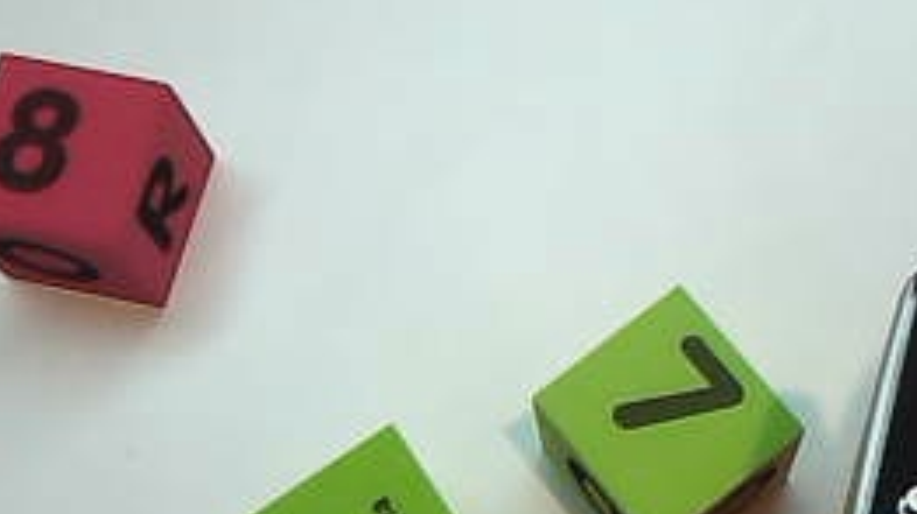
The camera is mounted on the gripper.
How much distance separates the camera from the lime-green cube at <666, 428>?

40.0cm

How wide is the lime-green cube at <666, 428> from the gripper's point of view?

5.4cm

